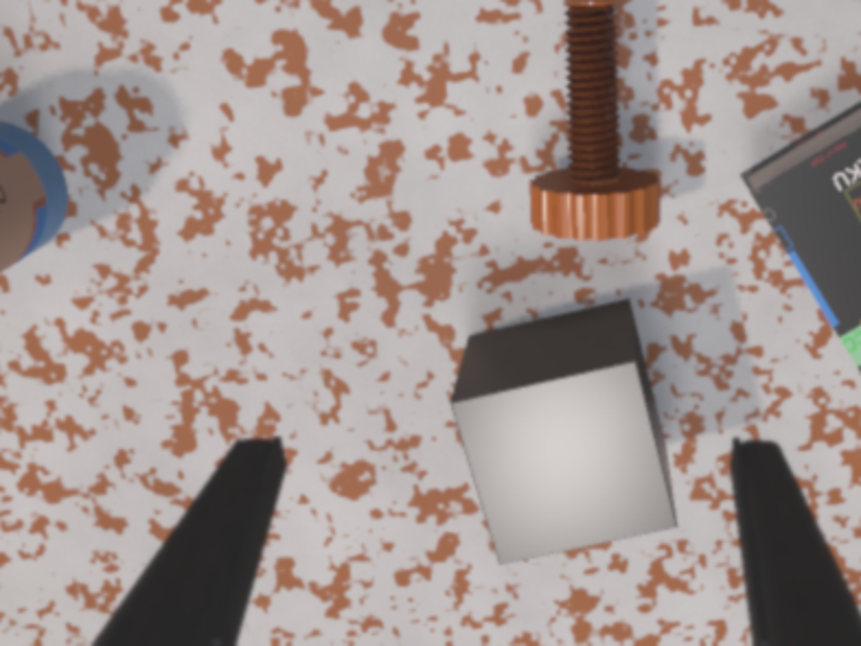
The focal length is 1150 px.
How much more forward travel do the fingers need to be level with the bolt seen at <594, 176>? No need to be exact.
around 18 cm
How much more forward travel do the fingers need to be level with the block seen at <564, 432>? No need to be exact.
around 14 cm
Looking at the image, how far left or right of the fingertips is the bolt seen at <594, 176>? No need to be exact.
1 cm to the right
